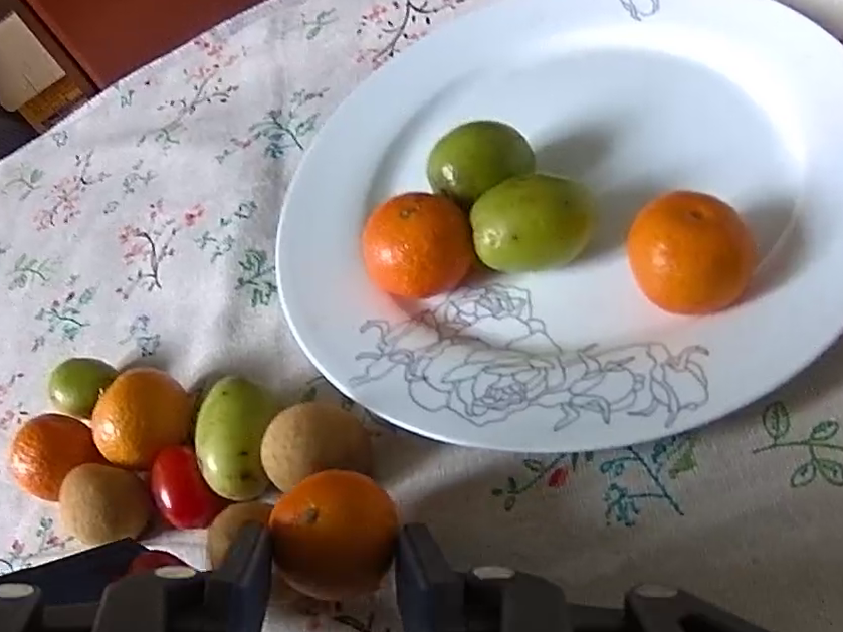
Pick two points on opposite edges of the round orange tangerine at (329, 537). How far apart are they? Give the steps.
Real span ≈ 2.6 cm
Edges: (313, 597), (348, 470)
Apparent span = √((348 - 313)² + (597 - 470)²) = 132 px
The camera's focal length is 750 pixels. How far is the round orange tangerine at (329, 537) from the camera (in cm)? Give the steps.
Depth = focal length × real span / apparent span = 750 × 2.6 / 132 = 14.8 cm
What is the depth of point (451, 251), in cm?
20.4
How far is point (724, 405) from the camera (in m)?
0.15
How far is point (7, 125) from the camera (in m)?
0.58
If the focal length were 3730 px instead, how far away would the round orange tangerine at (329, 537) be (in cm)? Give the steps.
Depth = focal length × real span / apparent span = 3730 × 2.6 / 132 = 73.5 cm
